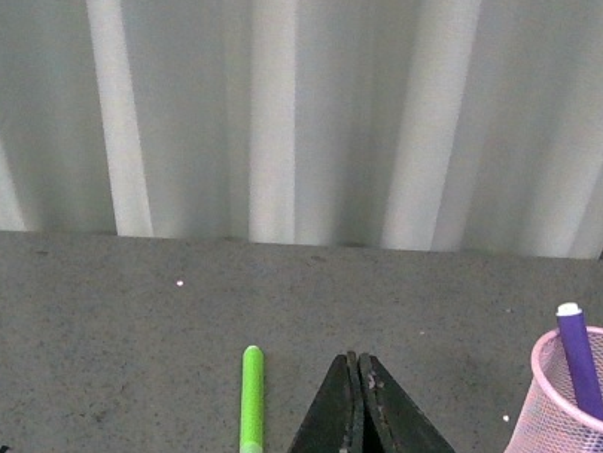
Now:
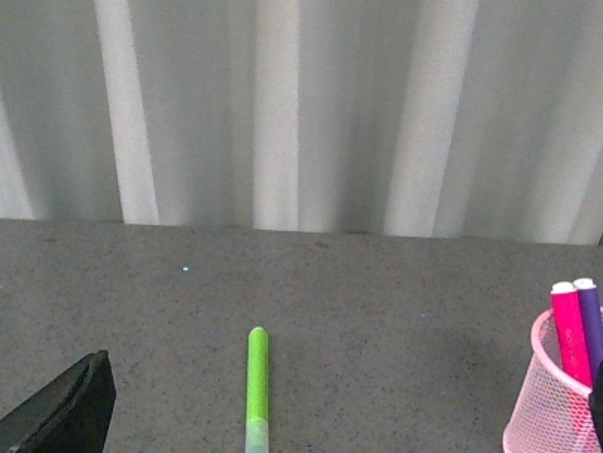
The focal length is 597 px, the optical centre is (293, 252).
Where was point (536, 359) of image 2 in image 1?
[536, 383]
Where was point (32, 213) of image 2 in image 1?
[23, 225]
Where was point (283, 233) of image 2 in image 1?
[279, 246]
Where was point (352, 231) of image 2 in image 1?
[349, 244]
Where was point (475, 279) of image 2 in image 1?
[475, 294]
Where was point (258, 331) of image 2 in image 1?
[253, 349]
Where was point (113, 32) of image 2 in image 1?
[106, 41]
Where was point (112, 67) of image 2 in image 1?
[105, 77]
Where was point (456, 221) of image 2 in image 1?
[455, 234]
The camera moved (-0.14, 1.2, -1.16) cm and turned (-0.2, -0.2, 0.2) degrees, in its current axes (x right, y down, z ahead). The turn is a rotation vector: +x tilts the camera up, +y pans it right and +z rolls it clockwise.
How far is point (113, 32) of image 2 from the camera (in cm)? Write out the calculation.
Same point in image 1: (106, 41)
Lens distortion: small
Without the rotation = (106, 41) rotated by (0.2, 0.2, -0.2) degrees = (107, 40)
Disparity in y = 40 - 32 = 8 px, too small to triangulate
Depth: about 53.5 cm
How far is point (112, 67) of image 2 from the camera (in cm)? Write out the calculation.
Same point in image 1: (105, 77)
Lens distortion: small
Without the rotation = (105, 77) rotated by (0.2, 0.2, -0.2) degrees = (106, 76)
Disparity in y = 76 - 67 = 9 px, too small to triangulate
Depth: about 55.5 cm
